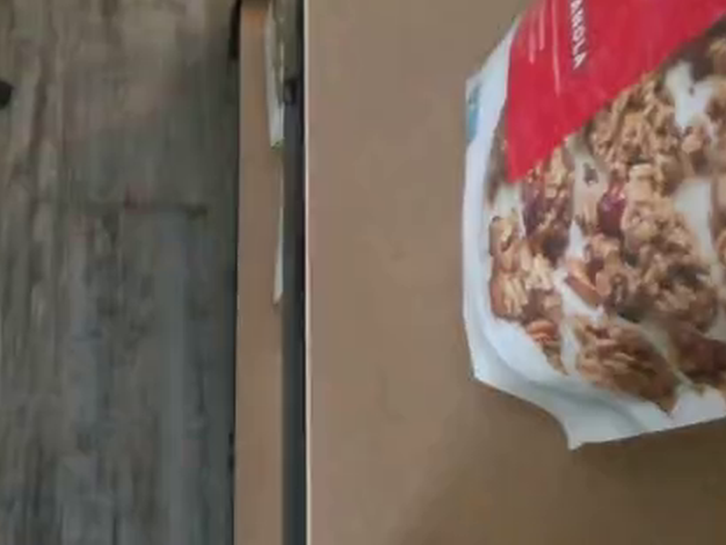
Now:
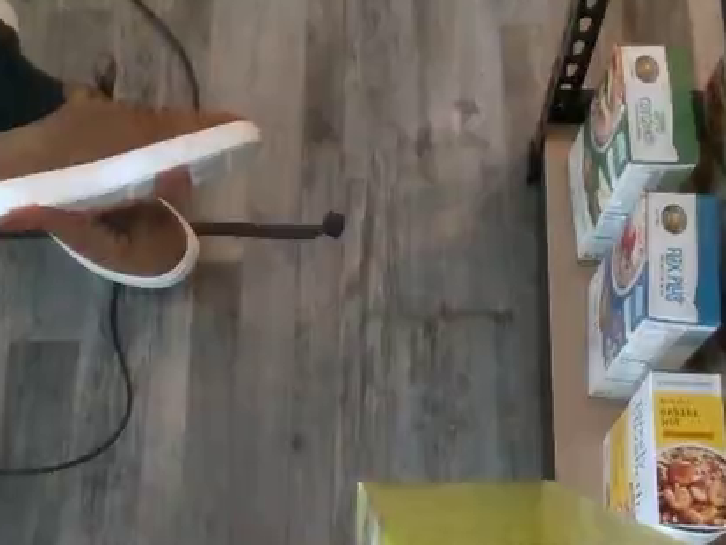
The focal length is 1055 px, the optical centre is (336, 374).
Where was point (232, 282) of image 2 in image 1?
out of view
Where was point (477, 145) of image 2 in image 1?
[172, 8]
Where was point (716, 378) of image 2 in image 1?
hidden
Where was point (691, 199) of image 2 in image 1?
hidden
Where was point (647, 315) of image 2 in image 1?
hidden
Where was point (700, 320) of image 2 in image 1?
hidden
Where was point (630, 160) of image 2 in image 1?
hidden
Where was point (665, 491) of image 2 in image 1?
hidden
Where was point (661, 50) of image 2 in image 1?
out of view
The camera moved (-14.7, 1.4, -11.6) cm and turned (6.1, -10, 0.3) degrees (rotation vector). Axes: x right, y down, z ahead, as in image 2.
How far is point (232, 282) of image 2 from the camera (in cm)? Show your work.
In image 1: out of view, so can't triangulate
Estimated depth ≈ 125.8 cm
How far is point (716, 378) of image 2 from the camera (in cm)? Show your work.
In image 1: hidden, so can't triangulate
Estimated depth ≈ 89.5 cm
